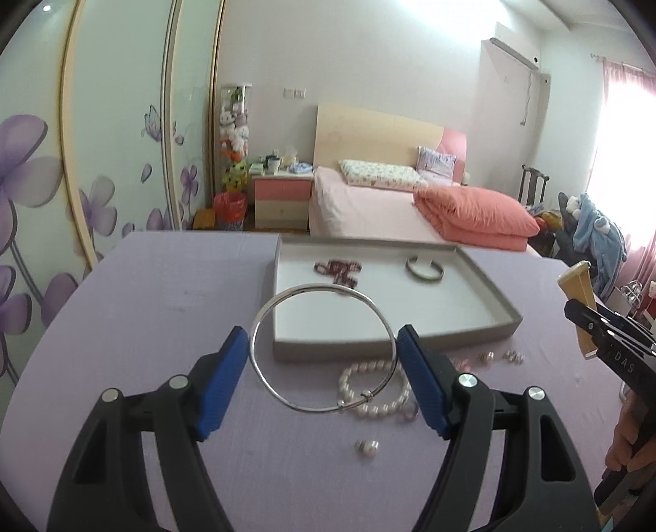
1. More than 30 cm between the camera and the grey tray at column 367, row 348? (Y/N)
N
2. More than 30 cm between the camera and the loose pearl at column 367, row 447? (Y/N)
N
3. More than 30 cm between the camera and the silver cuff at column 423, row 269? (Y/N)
Y
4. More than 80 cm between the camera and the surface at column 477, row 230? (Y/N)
Y
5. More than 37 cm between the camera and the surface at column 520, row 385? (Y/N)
N
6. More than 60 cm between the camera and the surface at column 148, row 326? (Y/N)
N
